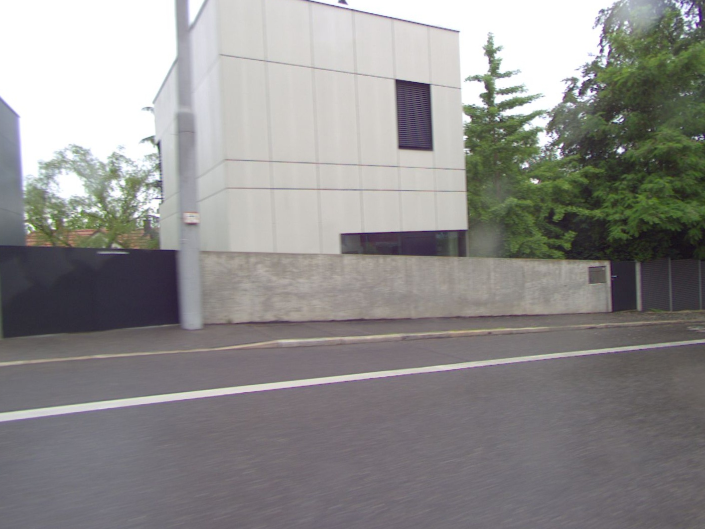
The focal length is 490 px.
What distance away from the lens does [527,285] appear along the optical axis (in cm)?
1340

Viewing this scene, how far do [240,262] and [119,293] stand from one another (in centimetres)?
220

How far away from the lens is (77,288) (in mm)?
7888

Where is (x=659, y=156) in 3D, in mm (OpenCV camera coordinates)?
(9760, -3309, 16066)

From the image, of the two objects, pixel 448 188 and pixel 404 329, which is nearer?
pixel 404 329

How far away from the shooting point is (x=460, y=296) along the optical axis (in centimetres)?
1220

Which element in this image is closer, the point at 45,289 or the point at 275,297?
the point at 45,289

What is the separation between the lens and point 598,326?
11.6m

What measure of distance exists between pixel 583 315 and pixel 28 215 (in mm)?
23911

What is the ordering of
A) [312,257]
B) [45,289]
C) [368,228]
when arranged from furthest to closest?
[368,228]
[312,257]
[45,289]

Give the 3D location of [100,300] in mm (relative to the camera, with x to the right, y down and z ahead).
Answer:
(-4212, 582, 8032)

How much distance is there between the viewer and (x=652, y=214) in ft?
48.6

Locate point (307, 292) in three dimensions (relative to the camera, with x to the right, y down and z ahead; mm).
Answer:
(-932, 550, 10019)

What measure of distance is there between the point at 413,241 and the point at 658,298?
912 centimetres

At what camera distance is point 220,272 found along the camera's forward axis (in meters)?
9.11

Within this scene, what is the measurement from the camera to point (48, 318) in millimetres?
7571

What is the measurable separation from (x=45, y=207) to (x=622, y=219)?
24028 millimetres

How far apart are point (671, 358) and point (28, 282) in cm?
1016

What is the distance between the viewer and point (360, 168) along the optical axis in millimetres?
12615

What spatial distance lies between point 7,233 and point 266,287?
32.1ft

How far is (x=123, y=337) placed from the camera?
7415 mm

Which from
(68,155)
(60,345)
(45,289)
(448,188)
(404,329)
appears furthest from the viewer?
(68,155)

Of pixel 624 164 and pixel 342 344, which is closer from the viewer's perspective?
pixel 342 344
